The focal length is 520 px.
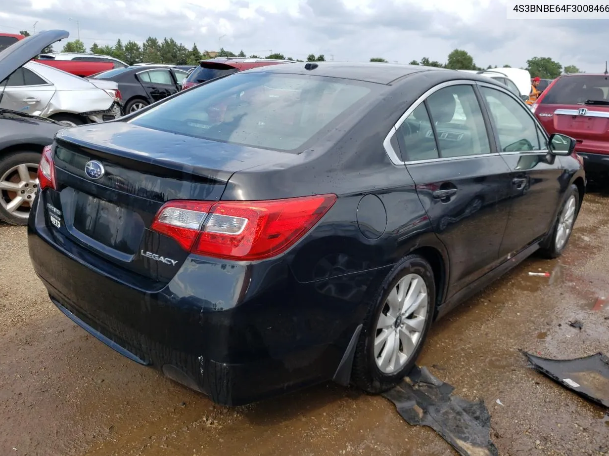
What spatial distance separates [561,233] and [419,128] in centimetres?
283

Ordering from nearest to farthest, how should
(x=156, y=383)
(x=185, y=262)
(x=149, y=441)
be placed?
1. (x=185, y=262)
2. (x=149, y=441)
3. (x=156, y=383)

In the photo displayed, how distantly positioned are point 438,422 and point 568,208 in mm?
3130

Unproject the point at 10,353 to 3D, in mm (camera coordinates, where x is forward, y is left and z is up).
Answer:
(2873, 1641, -703)

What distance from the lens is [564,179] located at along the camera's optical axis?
427 centimetres

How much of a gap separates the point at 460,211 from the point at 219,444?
1.68 metres

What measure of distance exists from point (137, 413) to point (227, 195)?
1.27m

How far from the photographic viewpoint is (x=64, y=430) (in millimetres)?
2310

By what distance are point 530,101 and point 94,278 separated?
1573cm

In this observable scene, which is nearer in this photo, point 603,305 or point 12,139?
point 603,305

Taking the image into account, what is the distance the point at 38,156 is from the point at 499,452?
15.4 feet

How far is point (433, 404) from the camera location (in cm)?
256

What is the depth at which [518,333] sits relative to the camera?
11.2ft

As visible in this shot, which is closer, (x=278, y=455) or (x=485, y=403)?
(x=278, y=455)

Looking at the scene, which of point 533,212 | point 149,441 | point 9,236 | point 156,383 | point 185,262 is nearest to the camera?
point 185,262

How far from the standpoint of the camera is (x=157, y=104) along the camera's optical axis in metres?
3.04

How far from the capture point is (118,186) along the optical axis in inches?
81.2

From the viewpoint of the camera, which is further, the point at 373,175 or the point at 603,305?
the point at 603,305

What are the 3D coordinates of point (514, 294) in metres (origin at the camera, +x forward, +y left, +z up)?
(4.05, -1.65, -0.53)

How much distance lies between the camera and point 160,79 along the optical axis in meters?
12.7

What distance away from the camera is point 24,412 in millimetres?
2413

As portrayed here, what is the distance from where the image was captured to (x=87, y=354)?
2.89 metres

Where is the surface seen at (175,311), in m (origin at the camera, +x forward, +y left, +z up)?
(1.90, 0.48, -0.31)
